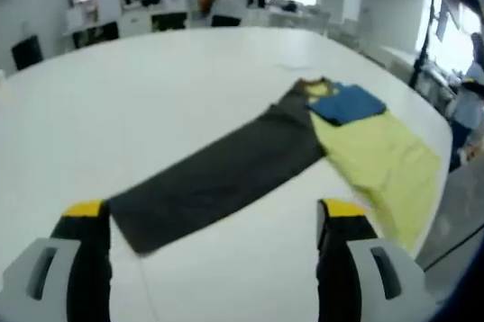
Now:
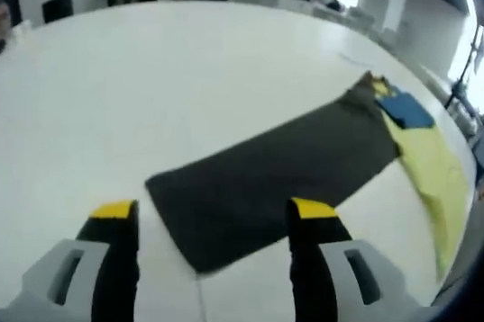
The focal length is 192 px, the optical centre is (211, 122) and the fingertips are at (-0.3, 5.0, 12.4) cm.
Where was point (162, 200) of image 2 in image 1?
[117, 214]
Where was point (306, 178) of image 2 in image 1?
[226, 187]
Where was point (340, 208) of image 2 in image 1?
[247, 210]
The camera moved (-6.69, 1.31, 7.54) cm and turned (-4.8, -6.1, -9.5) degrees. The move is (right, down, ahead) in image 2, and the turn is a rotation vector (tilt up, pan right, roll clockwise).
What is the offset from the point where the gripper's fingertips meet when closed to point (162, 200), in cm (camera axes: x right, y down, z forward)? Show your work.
Same point in image 1: (117, 214)
Lens distortion: too large to triangulate
Depth: about 13.4 cm
Right of the camera: about -3.7 cm
Down from the camera: about 5.9 cm
Offset = (right, down, depth) - fingertips = (-3.7, 5.9, 13.4) - (-0.3, 5.0, 12.4) = (-3.4, 0.9, 1.0) cm
Between the fingers? maybe
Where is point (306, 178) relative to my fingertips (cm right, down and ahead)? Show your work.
Same point in image 1: (226, 187)
Lens distortion: too large to triangulate
Depth: about 15.5 cm
Right of the camera: about 8.7 cm
Down from the camera: about 5.2 cm
Offset = (right, down, depth) - fingertips = (8.7, 5.2, 15.5) - (-0.3, 5.0, 12.4) = (9.0, 0.2, 3.1) cm
Between the fingers? no
